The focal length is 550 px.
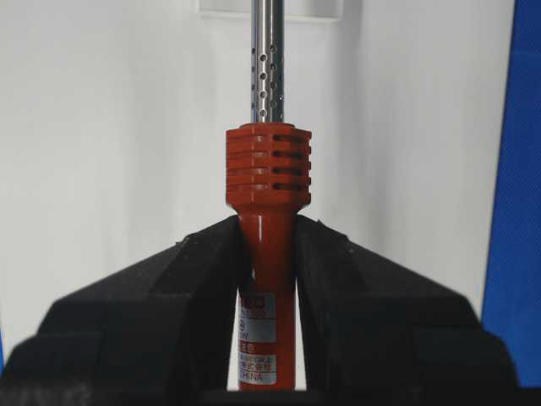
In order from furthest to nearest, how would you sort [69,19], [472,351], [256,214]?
1. [69,19]
2. [256,214]
3. [472,351]

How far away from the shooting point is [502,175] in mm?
259

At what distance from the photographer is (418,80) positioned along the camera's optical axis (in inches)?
9.41

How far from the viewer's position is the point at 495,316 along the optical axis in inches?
10.81

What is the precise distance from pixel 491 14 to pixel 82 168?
0.186 meters

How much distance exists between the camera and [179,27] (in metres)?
0.215

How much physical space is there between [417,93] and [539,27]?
66 mm

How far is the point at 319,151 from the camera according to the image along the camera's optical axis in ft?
0.776

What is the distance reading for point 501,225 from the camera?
264 millimetres

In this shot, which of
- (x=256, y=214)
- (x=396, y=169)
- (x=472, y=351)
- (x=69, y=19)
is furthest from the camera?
(x=396, y=169)

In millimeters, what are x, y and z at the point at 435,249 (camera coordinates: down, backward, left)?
(18, -258, -79)

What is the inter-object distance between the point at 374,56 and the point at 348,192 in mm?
59

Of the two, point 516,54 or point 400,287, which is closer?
point 400,287

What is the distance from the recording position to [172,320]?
0.076m

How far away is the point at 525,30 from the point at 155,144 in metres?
0.172

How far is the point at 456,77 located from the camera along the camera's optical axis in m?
0.242

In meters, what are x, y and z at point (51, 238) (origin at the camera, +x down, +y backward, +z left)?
(0.011, -0.222, 0.087)

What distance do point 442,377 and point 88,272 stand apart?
7.33 inches

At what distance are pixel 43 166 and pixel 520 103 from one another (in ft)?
0.690

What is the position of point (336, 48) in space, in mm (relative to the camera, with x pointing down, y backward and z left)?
(-67, -229, -29)

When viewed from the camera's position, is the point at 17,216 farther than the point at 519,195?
No

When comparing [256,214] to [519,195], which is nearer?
[256,214]

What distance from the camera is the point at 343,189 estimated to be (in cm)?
24.3
